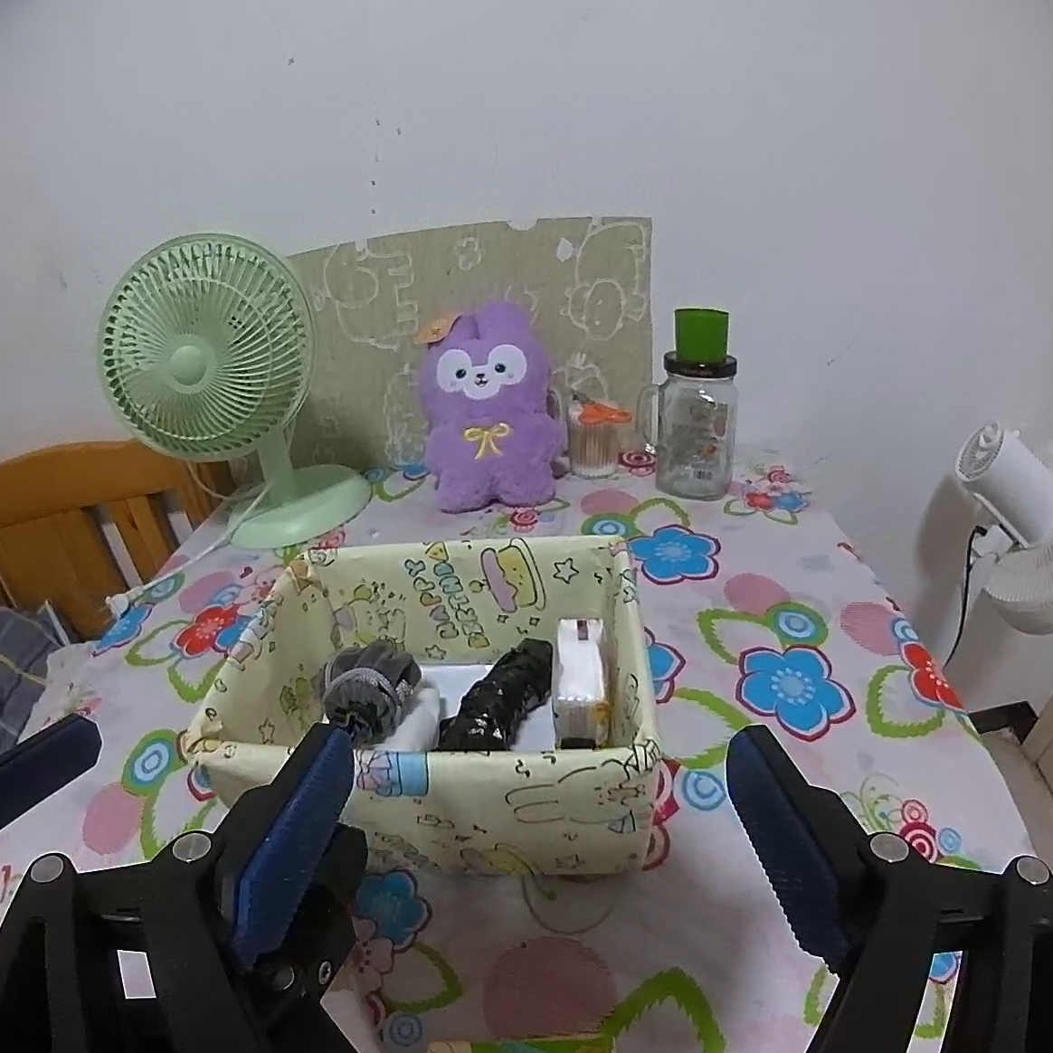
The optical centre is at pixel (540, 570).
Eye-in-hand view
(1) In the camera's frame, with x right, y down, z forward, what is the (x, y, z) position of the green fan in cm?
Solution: [-27.2, -21.0, 36.7]
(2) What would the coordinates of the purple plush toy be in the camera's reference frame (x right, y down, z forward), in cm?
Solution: [-4.1, -13.4, 52.4]
